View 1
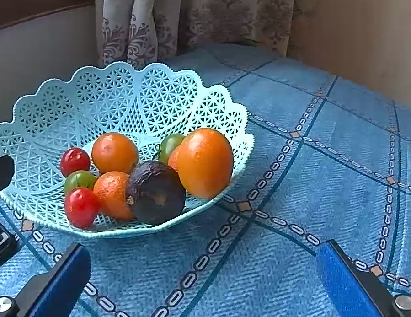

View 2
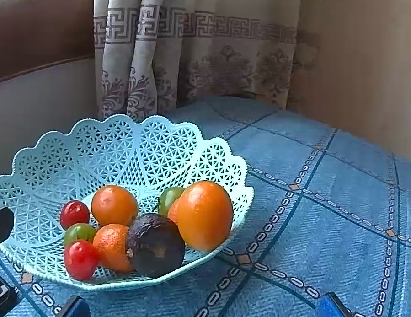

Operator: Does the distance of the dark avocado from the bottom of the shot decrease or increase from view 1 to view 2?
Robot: Decrease
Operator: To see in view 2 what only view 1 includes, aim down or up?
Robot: Down
